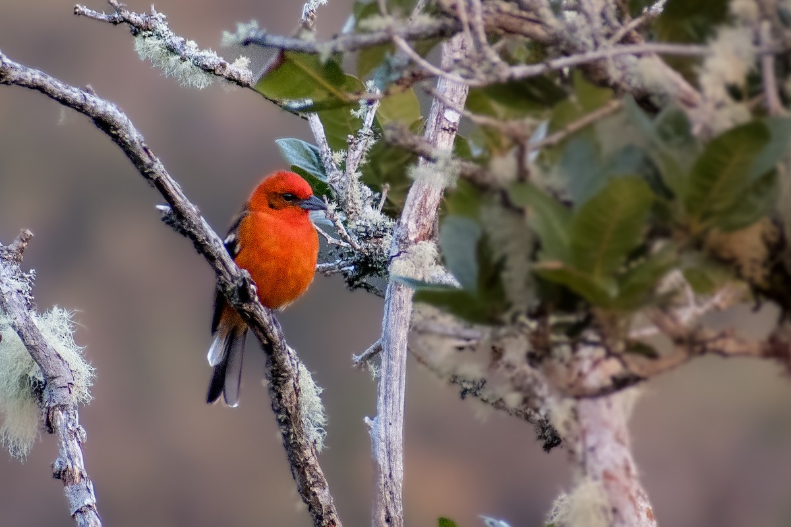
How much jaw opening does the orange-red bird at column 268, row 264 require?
For the orange-red bird at column 268, row 264, the width is 7.0 cm.
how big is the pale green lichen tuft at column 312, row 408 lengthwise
Taking its longest dimension, the pale green lichen tuft at column 312, row 408 measures about 5.2 cm.
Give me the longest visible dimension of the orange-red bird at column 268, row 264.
The real-world length of the orange-red bird at column 268, row 264 comes to approximately 18.3 cm.
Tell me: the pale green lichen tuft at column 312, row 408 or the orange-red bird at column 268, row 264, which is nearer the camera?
Of the orange-red bird at column 268, row 264 and the pale green lichen tuft at column 312, row 408, the one nearer the lens is the pale green lichen tuft.
